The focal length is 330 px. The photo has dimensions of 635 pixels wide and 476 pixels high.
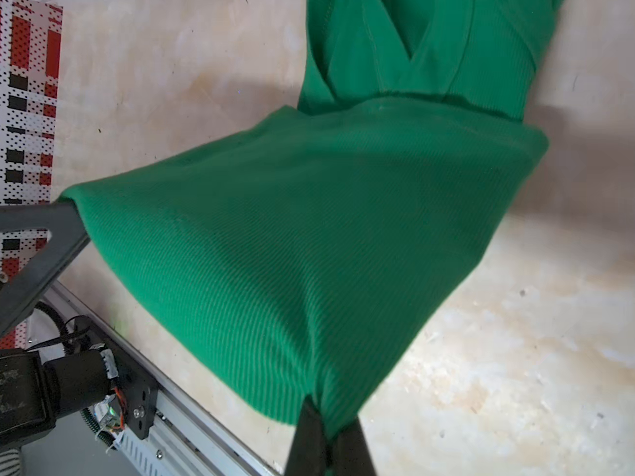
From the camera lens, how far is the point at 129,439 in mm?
415

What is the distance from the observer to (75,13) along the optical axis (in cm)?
47.9

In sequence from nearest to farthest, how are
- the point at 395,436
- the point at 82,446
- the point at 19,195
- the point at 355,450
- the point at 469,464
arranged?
the point at 355,450, the point at 469,464, the point at 395,436, the point at 82,446, the point at 19,195

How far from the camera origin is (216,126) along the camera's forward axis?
314mm

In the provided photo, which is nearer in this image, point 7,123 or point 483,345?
point 483,345

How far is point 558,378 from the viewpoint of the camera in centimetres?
17.0

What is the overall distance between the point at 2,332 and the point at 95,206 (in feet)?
0.25

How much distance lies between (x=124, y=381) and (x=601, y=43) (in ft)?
1.68

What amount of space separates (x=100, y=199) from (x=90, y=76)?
43.4cm

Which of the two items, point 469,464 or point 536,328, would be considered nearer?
point 536,328

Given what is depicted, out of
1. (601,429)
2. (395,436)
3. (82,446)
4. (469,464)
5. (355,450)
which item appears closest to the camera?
(355,450)

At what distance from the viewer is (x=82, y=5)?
1.489 feet

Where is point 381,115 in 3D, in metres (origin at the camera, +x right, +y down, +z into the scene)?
(0.036, -0.064, 0.181)

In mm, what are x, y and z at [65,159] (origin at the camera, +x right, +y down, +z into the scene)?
(-386, -113, 512)

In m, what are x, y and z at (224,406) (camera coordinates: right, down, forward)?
(-0.090, 0.153, 0.323)

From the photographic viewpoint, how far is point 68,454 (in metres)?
0.53

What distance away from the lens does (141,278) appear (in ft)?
0.39

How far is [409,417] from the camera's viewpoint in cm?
21.7

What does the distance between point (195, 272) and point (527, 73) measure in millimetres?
175

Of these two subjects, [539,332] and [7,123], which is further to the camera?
[7,123]

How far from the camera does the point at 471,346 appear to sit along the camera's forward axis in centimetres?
19.4

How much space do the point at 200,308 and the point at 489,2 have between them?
18.9 centimetres

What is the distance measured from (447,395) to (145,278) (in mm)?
183
